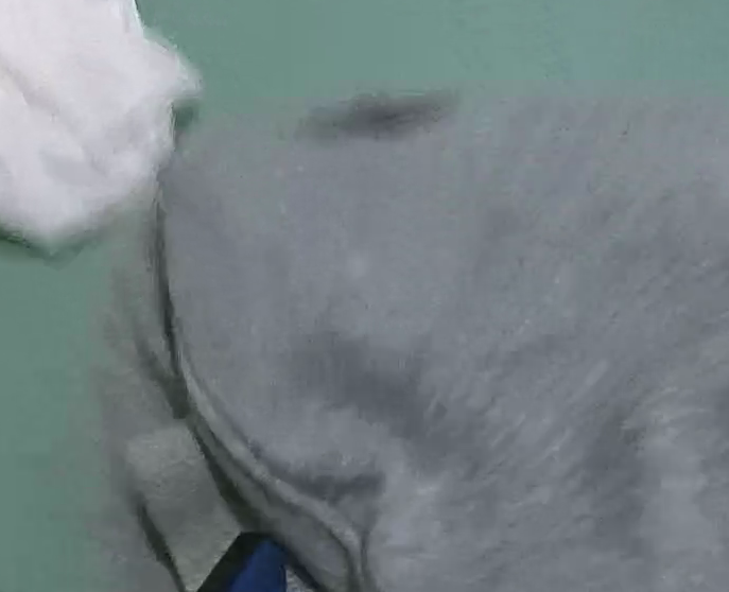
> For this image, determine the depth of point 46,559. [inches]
6 in
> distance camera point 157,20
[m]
0.32 m
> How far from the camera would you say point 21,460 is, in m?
0.18 m
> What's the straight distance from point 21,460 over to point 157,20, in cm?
24 cm
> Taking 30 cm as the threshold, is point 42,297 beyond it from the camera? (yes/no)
no
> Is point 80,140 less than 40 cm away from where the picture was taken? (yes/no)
yes
